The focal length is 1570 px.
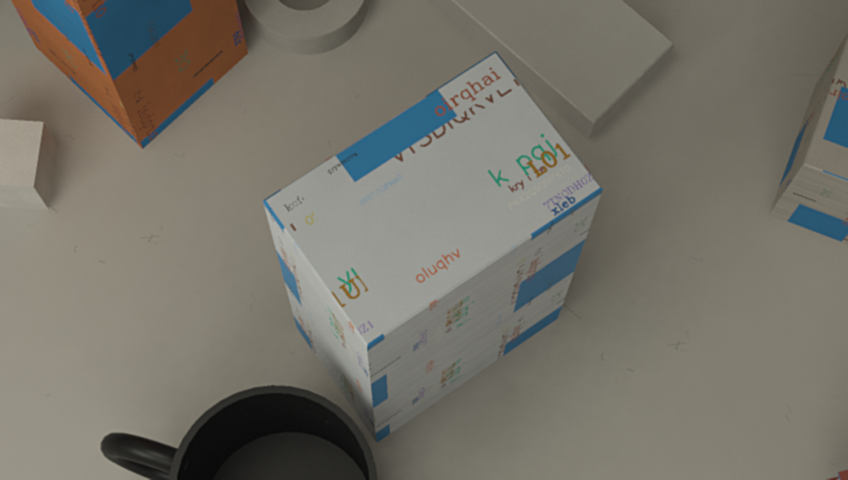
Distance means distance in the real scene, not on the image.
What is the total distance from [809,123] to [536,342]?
0.508 feet

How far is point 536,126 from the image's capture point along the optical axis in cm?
54.2

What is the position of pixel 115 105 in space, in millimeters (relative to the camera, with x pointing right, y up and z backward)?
(-136, 59, -688)

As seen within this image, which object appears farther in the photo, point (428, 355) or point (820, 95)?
point (820, 95)

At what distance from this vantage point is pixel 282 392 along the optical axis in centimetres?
60.3

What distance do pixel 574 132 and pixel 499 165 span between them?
197 millimetres

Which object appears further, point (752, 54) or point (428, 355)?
point (752, 54)

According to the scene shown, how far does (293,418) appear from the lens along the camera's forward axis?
2.131 ft

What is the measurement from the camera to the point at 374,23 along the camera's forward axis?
74.4 centimetres

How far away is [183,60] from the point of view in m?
0.687

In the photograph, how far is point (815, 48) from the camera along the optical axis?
29.21 inches

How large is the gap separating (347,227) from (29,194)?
0.730 feet

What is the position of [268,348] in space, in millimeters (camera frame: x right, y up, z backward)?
(-69, -48, -695)

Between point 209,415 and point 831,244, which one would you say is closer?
point 209,415

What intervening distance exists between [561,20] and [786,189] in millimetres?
129

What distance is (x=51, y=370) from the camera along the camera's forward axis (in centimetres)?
69.1

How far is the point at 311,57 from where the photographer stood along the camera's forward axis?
2.422ft
